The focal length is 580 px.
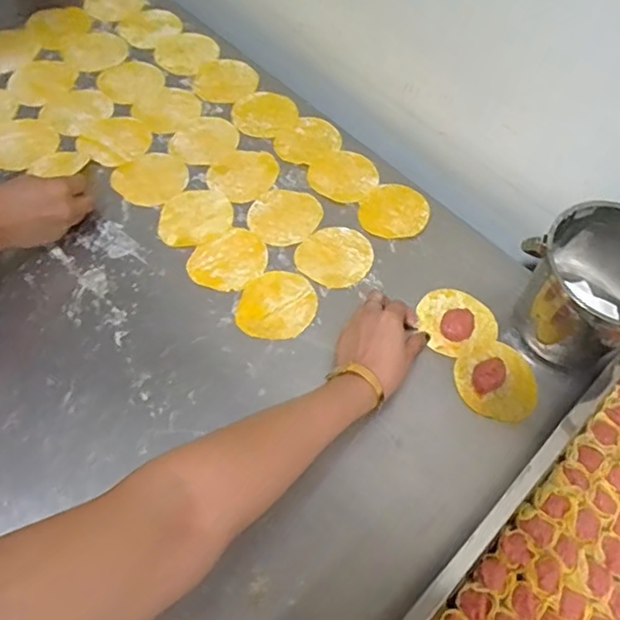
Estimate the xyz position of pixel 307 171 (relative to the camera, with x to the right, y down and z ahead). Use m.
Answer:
(-0.002, -0.168, 0.695)

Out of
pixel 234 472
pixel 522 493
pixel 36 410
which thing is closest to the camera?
pixel 234 472

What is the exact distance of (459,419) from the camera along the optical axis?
0.572 m

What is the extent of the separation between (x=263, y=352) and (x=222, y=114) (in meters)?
0.324

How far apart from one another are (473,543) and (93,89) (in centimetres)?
65.5

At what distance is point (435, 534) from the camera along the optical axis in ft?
1.718

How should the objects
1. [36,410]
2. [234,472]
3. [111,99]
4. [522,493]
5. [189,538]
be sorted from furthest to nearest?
1. [111,99]
2. [36,410]
3. [522,493]
4. [234,472]
5. [189,538]

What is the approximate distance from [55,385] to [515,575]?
0.447 m

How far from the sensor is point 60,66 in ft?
2.340

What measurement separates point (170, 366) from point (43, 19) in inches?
19.87

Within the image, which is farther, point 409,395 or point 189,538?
point 409,395

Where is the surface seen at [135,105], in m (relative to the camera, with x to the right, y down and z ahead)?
(-0.215, -0.253, 0.712)

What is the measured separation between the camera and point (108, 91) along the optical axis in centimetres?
71.6

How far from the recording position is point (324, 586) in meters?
0.509

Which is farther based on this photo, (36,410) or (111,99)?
(111,99)

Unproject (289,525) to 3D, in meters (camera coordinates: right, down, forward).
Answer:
(-0.018, 0.193, 0.531)

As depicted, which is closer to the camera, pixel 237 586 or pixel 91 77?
pixel 237 586

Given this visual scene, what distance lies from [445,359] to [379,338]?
98 mm

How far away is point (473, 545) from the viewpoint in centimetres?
47.9

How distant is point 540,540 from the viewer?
497 mm

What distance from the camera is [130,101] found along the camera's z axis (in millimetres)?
715

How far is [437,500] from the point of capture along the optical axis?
0.534m

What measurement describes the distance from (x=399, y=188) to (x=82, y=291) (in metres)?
0.375
